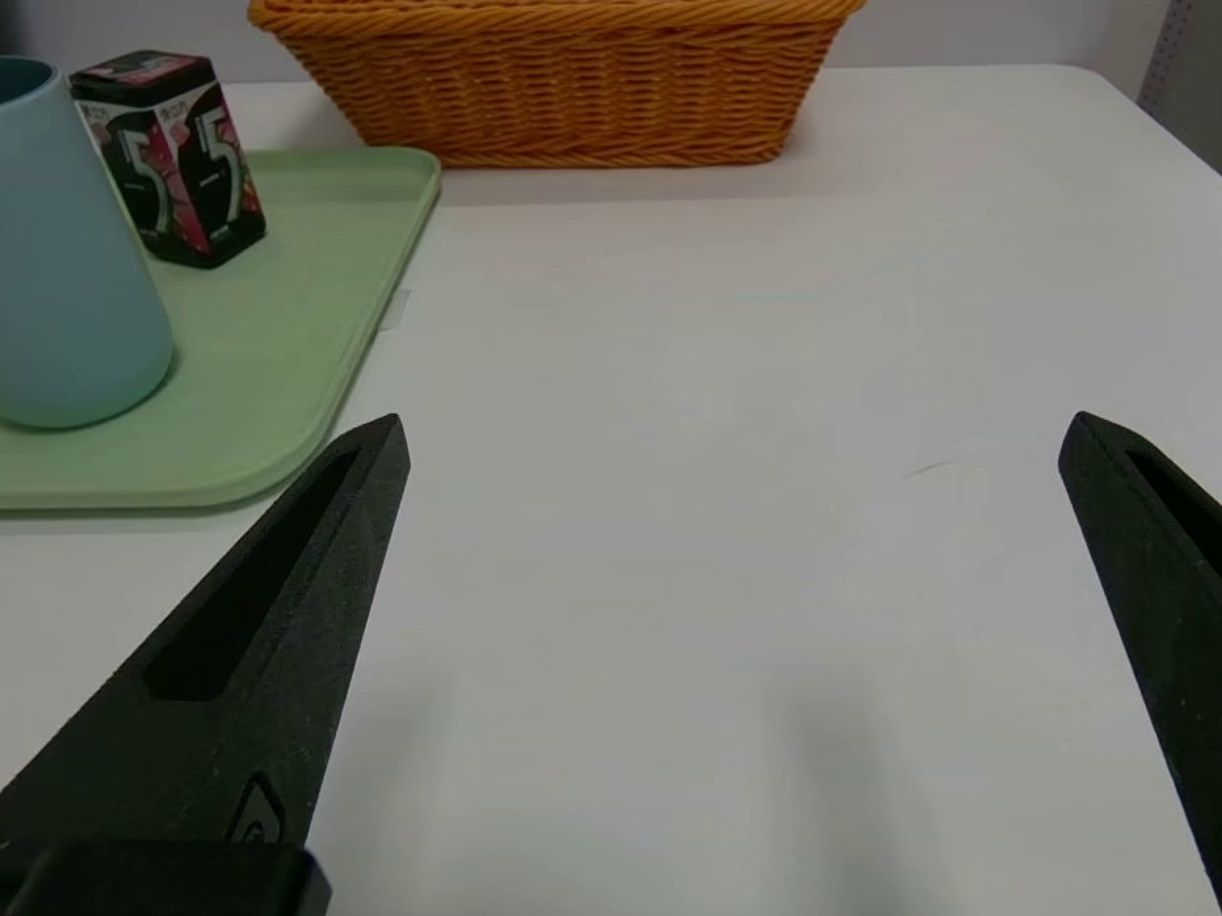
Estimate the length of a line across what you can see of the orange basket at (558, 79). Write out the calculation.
Real size ≈ 24.6 cm
Edge pixels: (318, 84), (813, 84)
Apparent size = 813 - 318 = 495 px
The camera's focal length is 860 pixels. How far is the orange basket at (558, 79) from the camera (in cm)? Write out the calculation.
Distance = focal length · real size / apparent size = 860 · 24.6 / 495 = 42.7 cm
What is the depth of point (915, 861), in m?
0.182
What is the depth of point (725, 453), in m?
0.283
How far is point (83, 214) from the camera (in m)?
0.265
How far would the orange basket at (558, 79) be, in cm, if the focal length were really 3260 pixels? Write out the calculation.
Distance = focal length · real size / apparent size = 3260 · 24.6 / 495 = 162.0 cm
